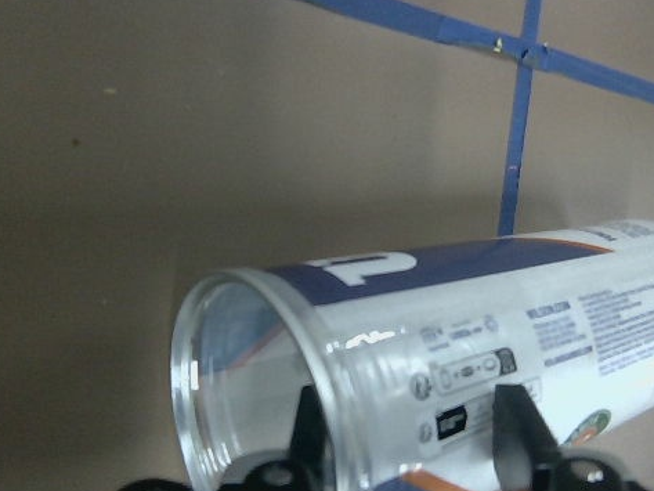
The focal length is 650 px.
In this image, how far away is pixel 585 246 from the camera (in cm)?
20.6

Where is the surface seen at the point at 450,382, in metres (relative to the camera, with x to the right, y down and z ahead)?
(0.028, 0.031, 0.145)

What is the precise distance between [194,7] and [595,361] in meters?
0.145

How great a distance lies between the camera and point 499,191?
0.854 ft

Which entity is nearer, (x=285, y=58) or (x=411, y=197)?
(x=285, y=58)

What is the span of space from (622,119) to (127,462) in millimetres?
263

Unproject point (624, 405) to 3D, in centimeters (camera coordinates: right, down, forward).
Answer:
(9.0, 4.8, 18.8)

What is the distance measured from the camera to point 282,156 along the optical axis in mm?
199

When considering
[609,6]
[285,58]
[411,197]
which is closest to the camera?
[285,58]

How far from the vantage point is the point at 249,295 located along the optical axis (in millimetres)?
167

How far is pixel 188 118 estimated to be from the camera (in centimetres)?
18.0

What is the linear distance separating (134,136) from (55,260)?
1.47 inches

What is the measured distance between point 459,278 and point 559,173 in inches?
5.47

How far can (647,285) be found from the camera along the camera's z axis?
0.199 m

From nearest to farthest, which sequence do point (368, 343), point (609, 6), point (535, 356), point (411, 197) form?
point (368, 343), point (535, 356), point (411, 197), point (609, 6)

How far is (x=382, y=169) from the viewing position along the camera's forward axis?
0.222m

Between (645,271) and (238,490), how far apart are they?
0.156 meters

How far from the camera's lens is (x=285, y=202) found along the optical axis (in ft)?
0.661

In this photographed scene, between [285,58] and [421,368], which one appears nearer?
[421,368]

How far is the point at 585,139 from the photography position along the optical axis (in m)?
0.290

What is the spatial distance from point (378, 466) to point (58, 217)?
9.8 cm

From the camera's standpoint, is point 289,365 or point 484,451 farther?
point 289,365

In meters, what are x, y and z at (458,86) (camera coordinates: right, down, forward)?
(0.049, -0.059, 0.238)
